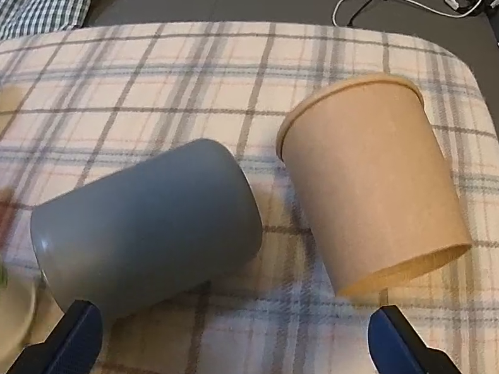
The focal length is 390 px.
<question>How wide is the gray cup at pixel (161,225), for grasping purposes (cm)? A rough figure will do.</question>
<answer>6 cm</answer>
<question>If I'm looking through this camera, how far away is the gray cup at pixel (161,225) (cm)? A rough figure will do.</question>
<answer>17 cm</answer>
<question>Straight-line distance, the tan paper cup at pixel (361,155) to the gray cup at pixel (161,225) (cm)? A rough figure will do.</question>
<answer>9 cm</answer>
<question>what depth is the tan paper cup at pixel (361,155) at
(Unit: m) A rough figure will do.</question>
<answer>0.16 m</answer>
